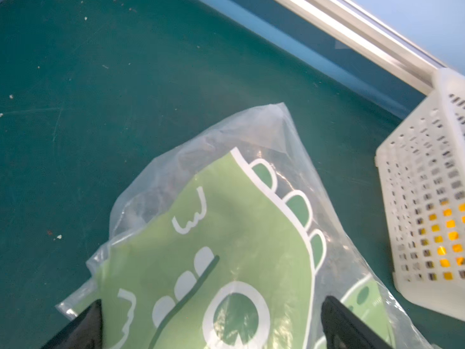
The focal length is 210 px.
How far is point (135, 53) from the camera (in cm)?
24.2
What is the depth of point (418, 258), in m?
0.214
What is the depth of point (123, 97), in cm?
21.8
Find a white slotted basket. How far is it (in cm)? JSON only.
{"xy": [450, 159], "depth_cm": 20.2}
